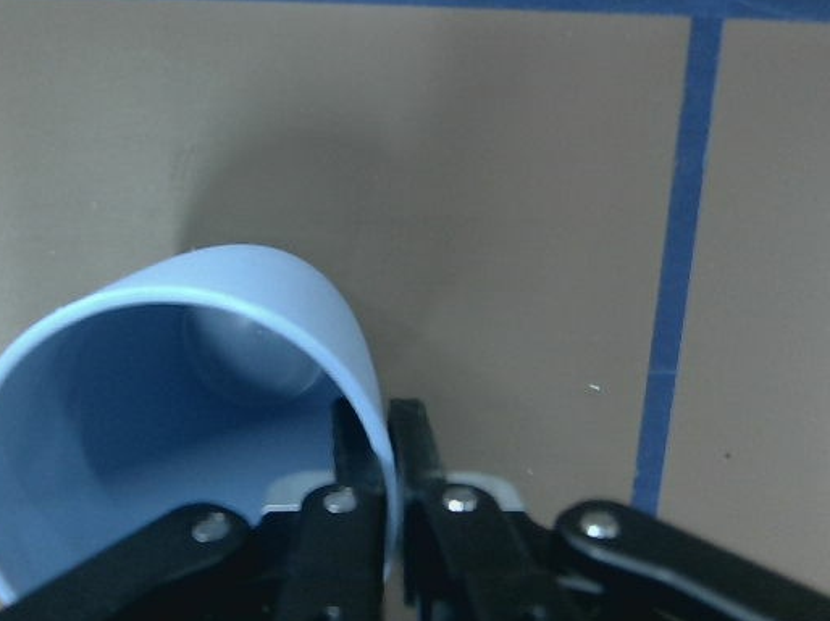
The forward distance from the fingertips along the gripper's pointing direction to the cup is 0.063 metres.
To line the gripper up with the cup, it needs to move 0.056 metres left.
